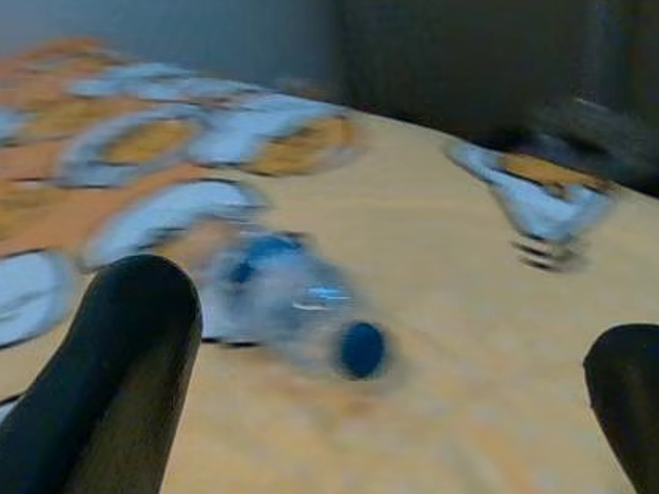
1. The point at [604, 251]: how much farther than the point at [42, 385] (mm)? No need to be exact.
353 millimetres
2. Using depth, how far is the point at [472, 320] from the point at [42, 385] (mm)? No need to be exact.
336 millimetres
3. Quick one: the bottle @ [286, 307] or the point at [127, 235], which is farther out from the camera?
the point at [127, 235]
4. The point at [648, 272] and the point at [548, 459]: which of them is farther from the lens?
the point at [648, 272]
5. Estimate the camera's range to the point at [447, 231]. Give it in mm. No need to be exact.
466 millimetres
